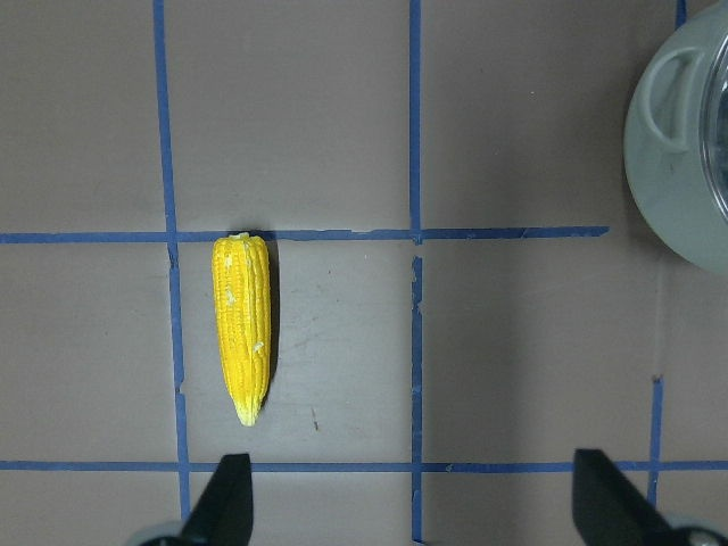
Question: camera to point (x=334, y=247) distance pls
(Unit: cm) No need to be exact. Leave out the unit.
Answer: 51

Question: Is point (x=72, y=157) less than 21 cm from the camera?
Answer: no

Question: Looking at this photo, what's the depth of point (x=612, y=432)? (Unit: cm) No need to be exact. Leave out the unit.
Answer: 53

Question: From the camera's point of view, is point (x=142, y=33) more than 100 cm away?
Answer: no

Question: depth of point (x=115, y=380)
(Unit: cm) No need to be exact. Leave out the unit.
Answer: 54

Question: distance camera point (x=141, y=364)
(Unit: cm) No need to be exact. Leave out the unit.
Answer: 53

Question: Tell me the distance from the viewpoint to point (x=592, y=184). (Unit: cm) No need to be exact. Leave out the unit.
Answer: 50

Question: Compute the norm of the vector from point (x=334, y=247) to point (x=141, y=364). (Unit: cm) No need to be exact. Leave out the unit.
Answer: 23

